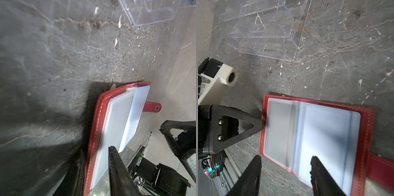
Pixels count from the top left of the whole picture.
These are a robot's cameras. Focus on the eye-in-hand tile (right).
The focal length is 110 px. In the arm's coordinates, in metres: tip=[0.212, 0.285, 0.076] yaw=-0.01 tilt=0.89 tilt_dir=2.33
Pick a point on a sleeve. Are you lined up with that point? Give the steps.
Sleeve: pixel (326, 132)
Spot straight below the gripper: (314, 145)
Error right in the picture: about 0.015 m
Error up in the picture: about 0.017 m
Picture right, in the arm's axes = (cos(yaw), sin(yaw)) = (cos(-0.01), sin(-0.01)) = (1.000, -0.010)
Picture up, in the arm's axes = (-sin(yaw), cos(yaw)) = (0.010, 1.000)
Move = error right * picture right + error up * picture up = 0.015 * (1.000, -0.010) + 0.017 * (0.010, 1.000) = (0.015, 0.017) m
Target = tip + move = (0.212, 0.285) + (0.015, 0.017) = (0.227, 0.302) m
Length of the move = sqrt(0.015^2 + 0.017^2) = 0.023 m
Lined up (within 0.02 m)? 0.023 >= 0.02, so no
